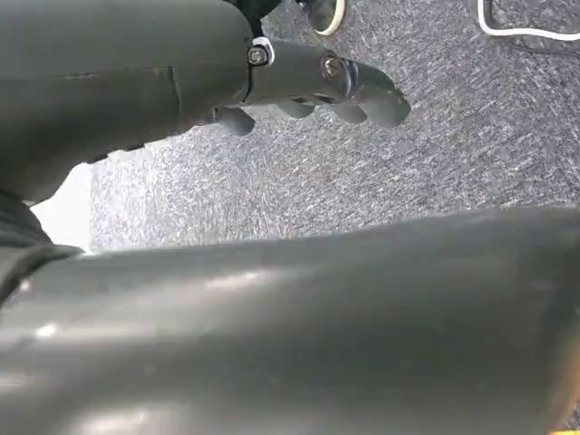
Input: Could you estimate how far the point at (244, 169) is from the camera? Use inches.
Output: 25.6
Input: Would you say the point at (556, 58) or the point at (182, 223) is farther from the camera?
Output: point at (182, 223)
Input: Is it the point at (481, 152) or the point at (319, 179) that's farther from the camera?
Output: point at (319, 179)
